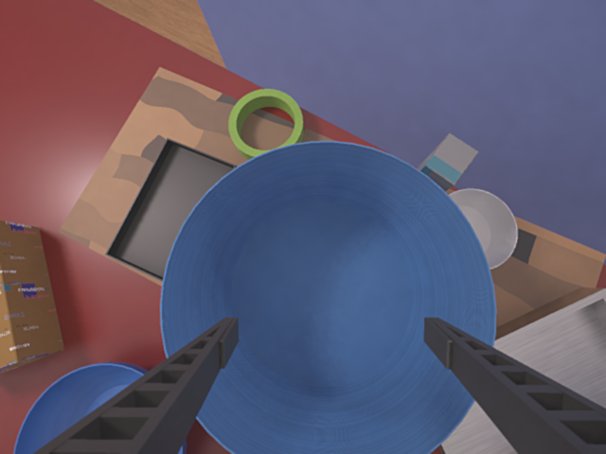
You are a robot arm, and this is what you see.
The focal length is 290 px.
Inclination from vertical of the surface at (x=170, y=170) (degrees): 90
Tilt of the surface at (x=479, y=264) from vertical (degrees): 0
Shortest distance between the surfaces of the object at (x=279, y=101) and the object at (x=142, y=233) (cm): 1.8
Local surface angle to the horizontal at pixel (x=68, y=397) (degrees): 44
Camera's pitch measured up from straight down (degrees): 10
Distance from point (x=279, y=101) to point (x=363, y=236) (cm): 20.8
